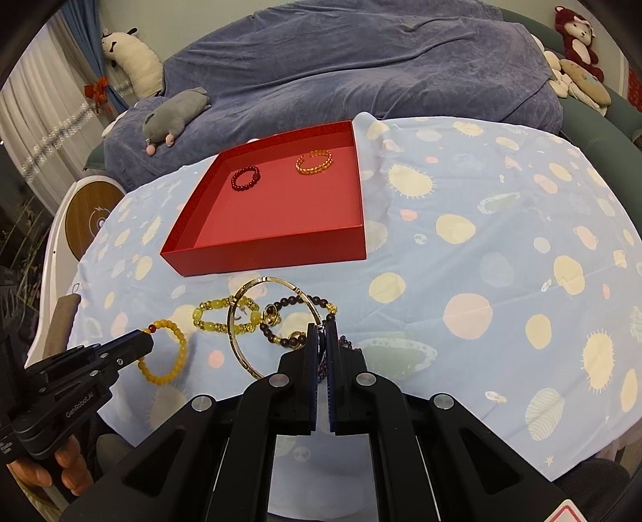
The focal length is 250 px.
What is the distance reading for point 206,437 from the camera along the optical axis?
53 mm

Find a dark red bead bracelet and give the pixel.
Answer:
(246,179)

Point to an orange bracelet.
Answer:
(315, 162)

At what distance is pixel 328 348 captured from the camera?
0.10m

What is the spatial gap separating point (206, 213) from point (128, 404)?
0.30 m

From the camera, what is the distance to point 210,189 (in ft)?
1.20

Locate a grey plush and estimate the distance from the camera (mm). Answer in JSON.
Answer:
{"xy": [173, 117], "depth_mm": 842}

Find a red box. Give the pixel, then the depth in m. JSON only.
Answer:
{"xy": [265, 253], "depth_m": 0.245}

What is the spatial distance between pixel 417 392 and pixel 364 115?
458 mm

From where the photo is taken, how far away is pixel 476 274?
0.21 m

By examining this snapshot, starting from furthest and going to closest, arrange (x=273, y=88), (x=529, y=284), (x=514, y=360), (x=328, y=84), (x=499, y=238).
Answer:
(x=273, y=88) > (x=328, y=84) > (x=499, y=238) > (x=529, y=284) > (x=514, y=360)

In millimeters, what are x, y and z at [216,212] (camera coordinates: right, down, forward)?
(-165, -91, 357)

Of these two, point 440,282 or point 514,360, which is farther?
point 440,282

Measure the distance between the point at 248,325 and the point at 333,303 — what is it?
0.09 metres

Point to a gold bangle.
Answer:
(269,325)

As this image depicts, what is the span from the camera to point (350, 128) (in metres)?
0.35

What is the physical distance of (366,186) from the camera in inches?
12.20

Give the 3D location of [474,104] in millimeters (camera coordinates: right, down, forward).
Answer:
(560, -609, 633)

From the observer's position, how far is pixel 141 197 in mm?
511

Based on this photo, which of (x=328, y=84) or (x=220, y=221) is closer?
(x=220, y=221)

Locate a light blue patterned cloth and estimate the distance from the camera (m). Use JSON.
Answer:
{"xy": [482, 261], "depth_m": 0.213}

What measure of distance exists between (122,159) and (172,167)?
14.66 inches

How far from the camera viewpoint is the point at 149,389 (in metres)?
0.21
